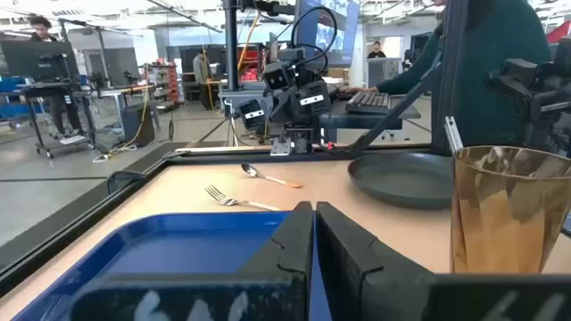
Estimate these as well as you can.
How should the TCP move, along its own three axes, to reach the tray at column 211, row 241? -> 0.127 m to the left; 0.203 m down; 0.270 m forward
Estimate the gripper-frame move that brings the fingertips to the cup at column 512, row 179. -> 0.160 m to the right; 0.030 m down; 0.104 m forward
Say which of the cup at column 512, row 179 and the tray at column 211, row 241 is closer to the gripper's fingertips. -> the cup
